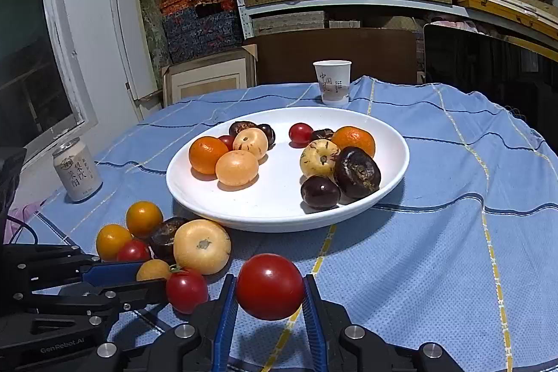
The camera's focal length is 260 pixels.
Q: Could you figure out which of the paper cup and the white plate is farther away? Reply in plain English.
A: It's the paper cup.
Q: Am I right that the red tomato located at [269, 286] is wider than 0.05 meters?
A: no
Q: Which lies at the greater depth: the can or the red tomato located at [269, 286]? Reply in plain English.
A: The can, I'd say.
